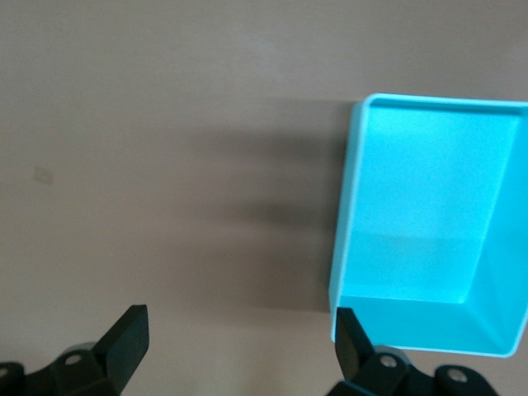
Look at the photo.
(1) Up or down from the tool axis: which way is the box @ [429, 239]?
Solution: Move down.
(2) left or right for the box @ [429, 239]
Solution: Right, as far as I can tell.
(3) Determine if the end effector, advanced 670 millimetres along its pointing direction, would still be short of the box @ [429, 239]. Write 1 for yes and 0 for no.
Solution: 0
